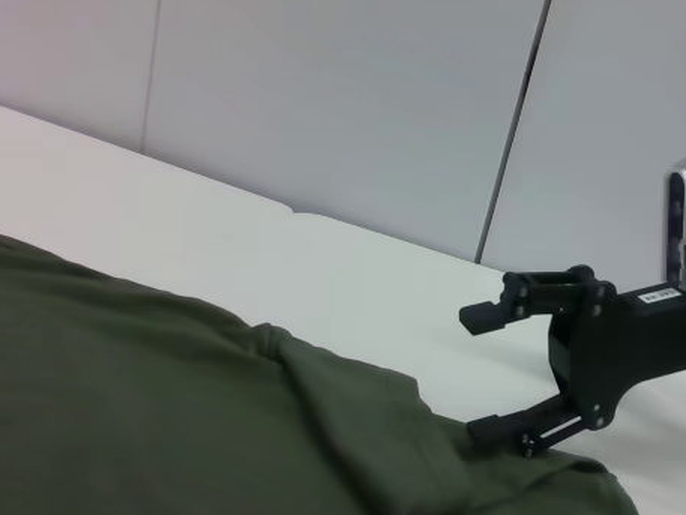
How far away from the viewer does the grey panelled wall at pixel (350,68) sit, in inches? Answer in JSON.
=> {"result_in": 32.2}
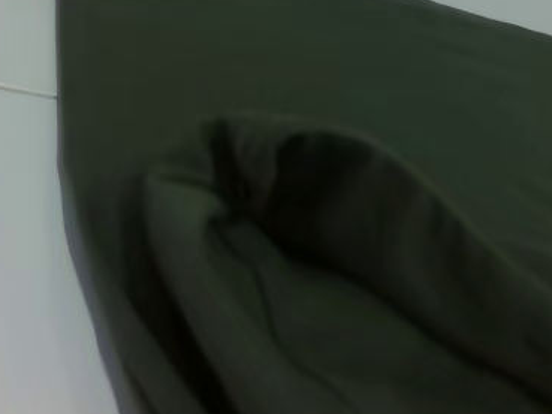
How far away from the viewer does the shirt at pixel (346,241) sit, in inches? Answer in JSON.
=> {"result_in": 10.7}
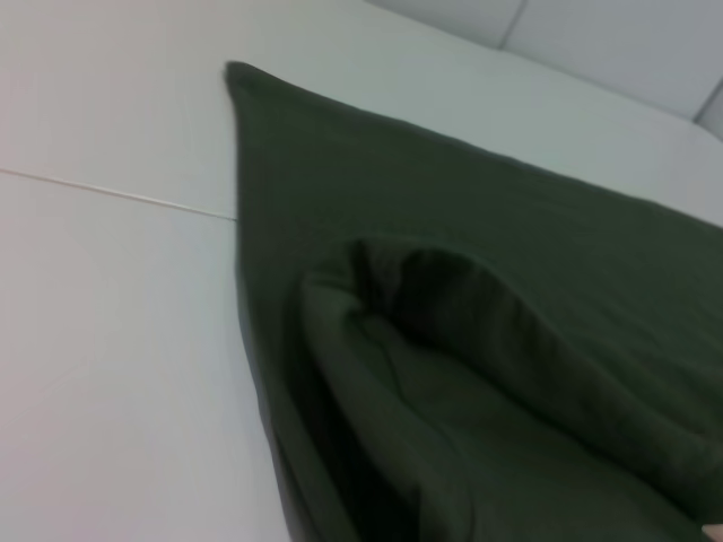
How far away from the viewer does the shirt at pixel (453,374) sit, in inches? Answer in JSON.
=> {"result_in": 10.6}
